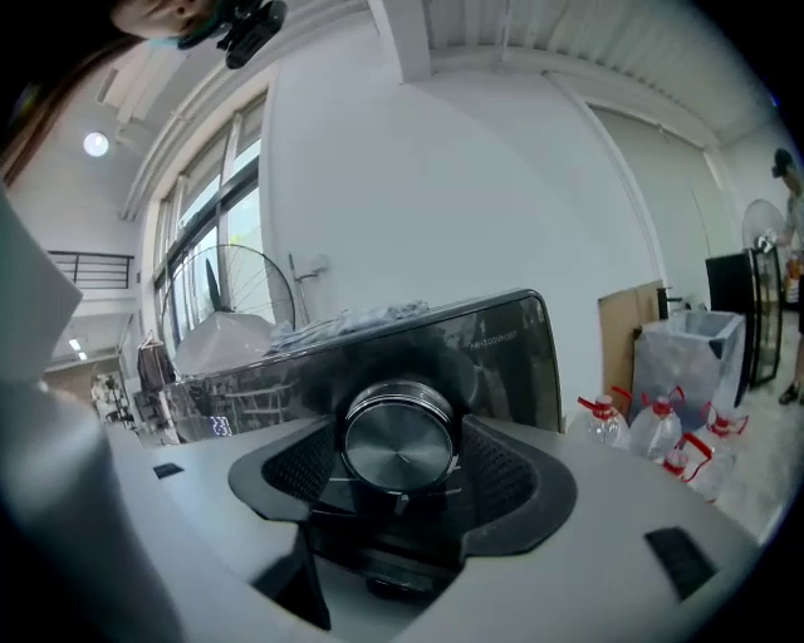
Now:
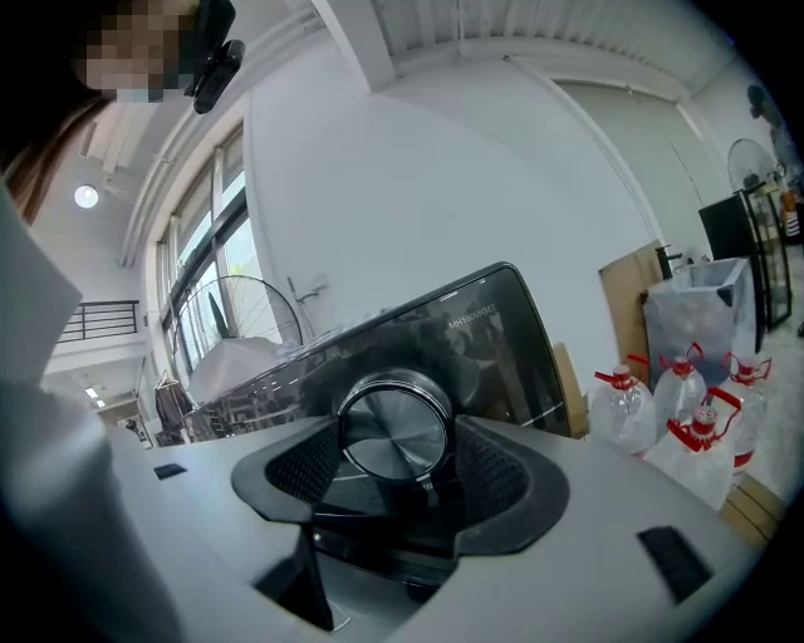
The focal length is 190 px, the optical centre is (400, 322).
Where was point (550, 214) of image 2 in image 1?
[562, 235]
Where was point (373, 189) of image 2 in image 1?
[390, 179]
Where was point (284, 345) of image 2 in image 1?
[279, 327]
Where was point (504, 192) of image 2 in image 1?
[520, 206]
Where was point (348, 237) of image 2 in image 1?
[357, 224]
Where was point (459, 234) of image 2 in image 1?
[468, 239]
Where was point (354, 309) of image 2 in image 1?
[352, 297]
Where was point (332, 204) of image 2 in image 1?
[346, 187]
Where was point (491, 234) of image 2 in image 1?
[501, 245]
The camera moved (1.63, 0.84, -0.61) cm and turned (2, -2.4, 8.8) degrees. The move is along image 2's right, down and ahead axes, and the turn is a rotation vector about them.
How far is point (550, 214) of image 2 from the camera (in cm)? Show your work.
Same point in image 1: (562, 235)
Lens distortion: too large to triangulate
Estimated depth ≈ 69.1 cm
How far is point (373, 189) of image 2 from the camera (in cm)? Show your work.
Same point in image 1: (390, 179)
Lens distortion: too large to triangulate
Estimated depth ≈ 84.4 cm
